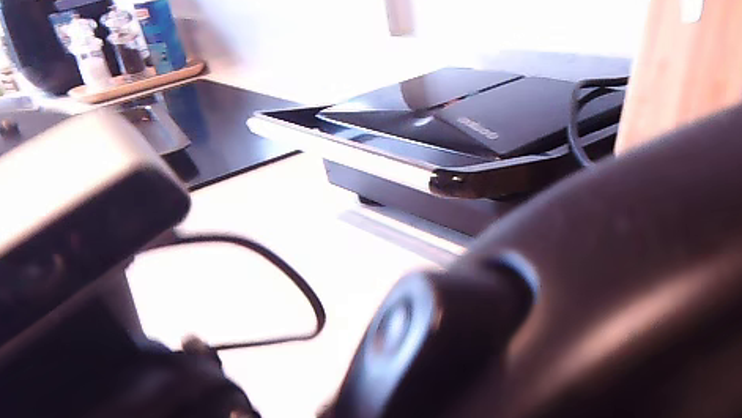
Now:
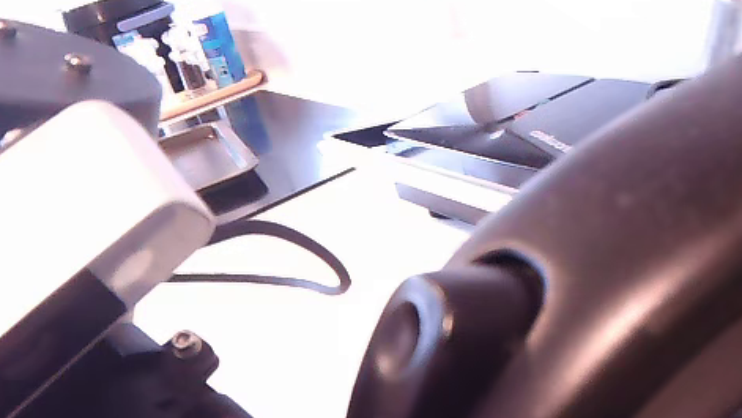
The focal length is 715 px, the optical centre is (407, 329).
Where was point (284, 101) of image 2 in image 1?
[224, 91]
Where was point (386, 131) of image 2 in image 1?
[319, 114]
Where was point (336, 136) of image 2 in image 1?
[267, 114]
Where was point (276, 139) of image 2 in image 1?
[213, 126]
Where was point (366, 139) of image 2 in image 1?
[297, 119]
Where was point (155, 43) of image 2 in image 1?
[93, 23]
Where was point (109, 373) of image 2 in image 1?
out of view
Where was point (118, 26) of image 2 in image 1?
[56, 4]
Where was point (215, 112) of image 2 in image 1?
[151, 97]
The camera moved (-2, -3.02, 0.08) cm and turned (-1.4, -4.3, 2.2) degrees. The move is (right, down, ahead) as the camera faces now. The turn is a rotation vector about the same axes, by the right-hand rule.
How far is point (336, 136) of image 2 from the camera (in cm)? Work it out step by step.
In image 1: (267, 114)
Lens distortion: small
With the camera's turn undone = (267, 114) rotated by (1.4, 4.3, -2.2) degrees = (313, 102)
Shift in y = 102 − 136 = -34 px
Pixels from centre = 102 − 329 = -227 px
Depth = (focal length × move down − pixels from centre × move ahead) ÷ shift = (715 × (-3.02) − (-227) × 0.08) ÷ (-34) = (-2159.3 − (-18.16)) ÷ (-34) = -2141.14 ÷ (-34) = 63.0 cm
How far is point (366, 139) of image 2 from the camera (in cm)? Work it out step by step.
In image 1: (297, 119)
Lens distortion: small
With the camera's turn undone = (297, 119) rotated by (1.4, 4.3, -2.2) degrees = (343, 105)
Shift in y = 105 − 139 = -34 px
Pixels from centre = 105 − 329 = -224 px
Depth = (focal length × move down − pixels from centre × move ahead) ÷ shift = (715 × (-3.02) − (-224) × 0.08) ÷ (-34) = (-2159.3 − (-17.92)) ÷ (-34) = -2141.38 ÷ (-34) = 63.0 cm
